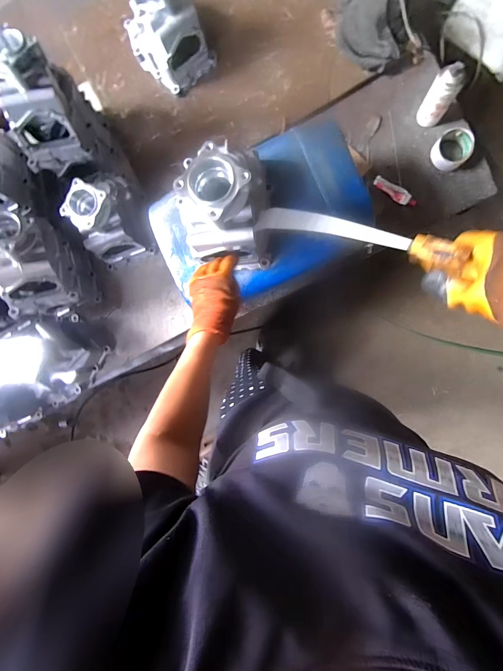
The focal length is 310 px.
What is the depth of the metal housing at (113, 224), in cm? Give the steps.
Edge pixels: (91, 175), (119, 262)
True size ≈ 23.6 cm
Apparent size = √((119 − 91)² + (262 − 175)²) = 91 px
Depth = focal length × true size ÷ apparent size = 310 × 23.6 ÷ 91 = 80.4 cm
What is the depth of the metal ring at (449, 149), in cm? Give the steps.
Edge pixels: (434, 167), (471, 131)
True size ≈ 13.2 cm
Apparent size = √((471 − 434)² + (167 − 131)²) = 52 px
Depth = focal length × true size ÷ apparent size = 310 × 13.2 ÷ 52 = 78.7 cm
